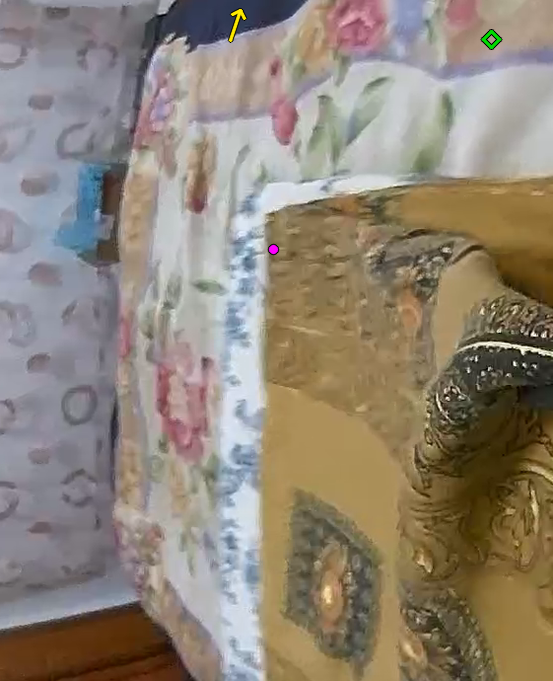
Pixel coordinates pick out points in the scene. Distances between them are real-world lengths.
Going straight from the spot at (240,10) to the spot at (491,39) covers 62.7cm.
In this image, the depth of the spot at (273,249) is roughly 37.6cm.
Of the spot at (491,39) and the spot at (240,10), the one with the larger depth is the spot at (240,10).
